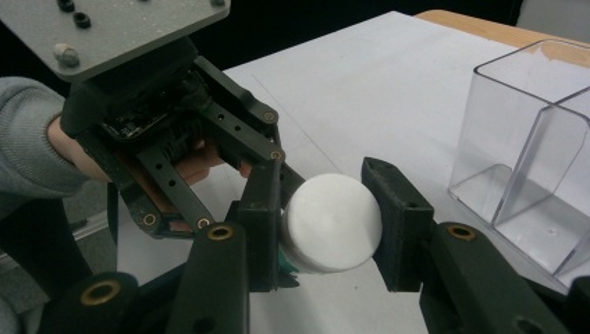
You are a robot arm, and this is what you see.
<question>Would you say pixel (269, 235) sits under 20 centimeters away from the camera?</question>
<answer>Yes.</answer>
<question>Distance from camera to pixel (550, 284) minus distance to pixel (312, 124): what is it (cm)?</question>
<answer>About -16 centimeters.</answer>
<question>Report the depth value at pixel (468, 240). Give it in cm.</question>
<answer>About 7 centimeters.</answer>
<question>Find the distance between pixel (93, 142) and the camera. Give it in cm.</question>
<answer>About 13 centimeters.</answer>
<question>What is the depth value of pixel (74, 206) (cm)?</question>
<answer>About 149 centimeters.</answer>
